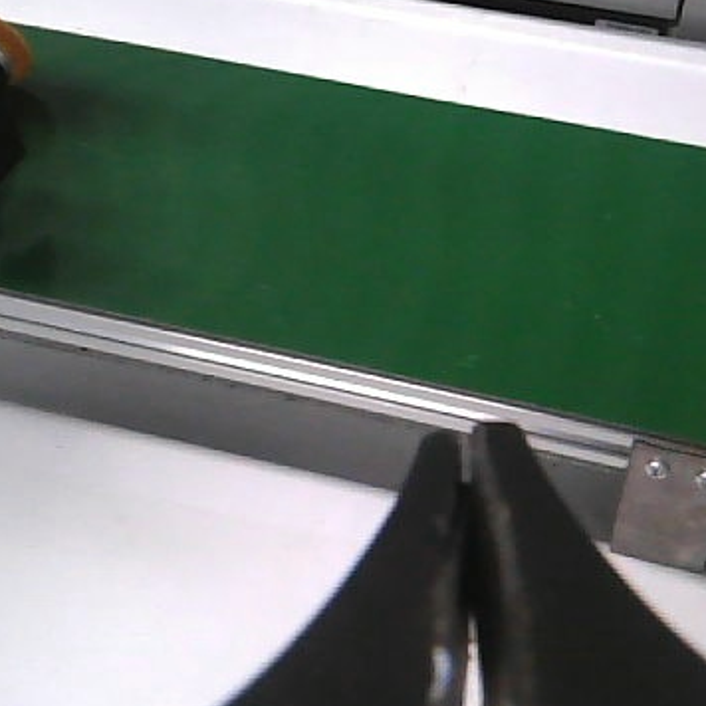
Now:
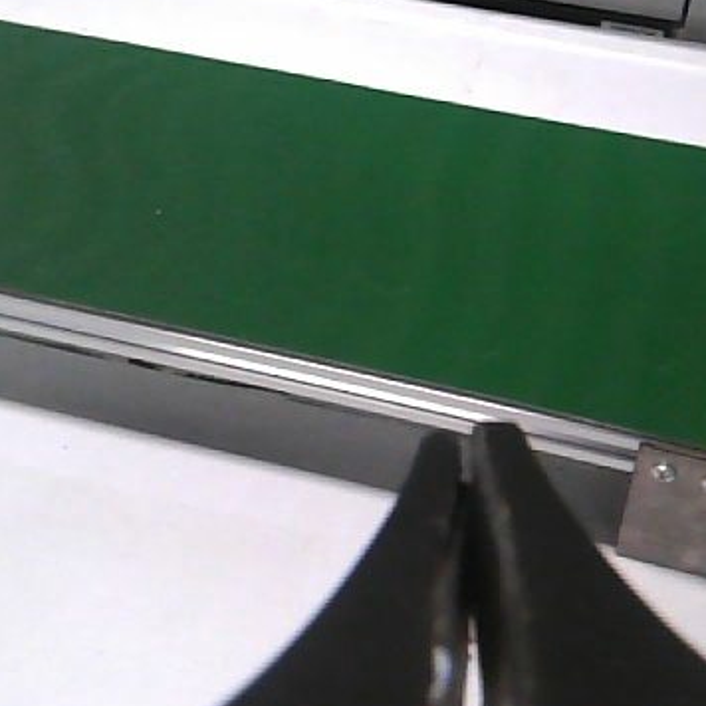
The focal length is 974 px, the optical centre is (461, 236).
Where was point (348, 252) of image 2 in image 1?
[342, 251]
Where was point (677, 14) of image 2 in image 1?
[671, 13]
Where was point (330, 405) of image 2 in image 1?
[330, 405]
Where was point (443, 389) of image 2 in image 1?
[443, 389]
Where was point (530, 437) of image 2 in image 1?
[529, 436]
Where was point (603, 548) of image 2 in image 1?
[600, 546]
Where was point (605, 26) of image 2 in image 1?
[601, 25]
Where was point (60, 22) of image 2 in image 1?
[55, 22]
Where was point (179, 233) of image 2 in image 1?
[173, 231]
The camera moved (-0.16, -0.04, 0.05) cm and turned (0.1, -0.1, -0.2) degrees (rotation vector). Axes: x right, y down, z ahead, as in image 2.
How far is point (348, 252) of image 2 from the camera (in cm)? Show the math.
Match in image 1: (342, 251)
Lens distortion: small
With the camera's turn undone = (342, 251) rotated by (-0.1, 0.1, 0.2) degrees = (344, 252)
Parallax in x = 344 − 348 = -4 px, too small to triangulate
Depth by eye ≈ 35.9 cm
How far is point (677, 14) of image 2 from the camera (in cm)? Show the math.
Match in image 1: (671, 13)
Lens distortion: small
With the camera's turn undone = (671, 13) rotated by (-0.1, 0.1, 0.2) degrees = (673, 15)
Parallax in x = 673 − 677 = -4 px, too small to triangulate
Depth by eye ≈ 58.4 cm
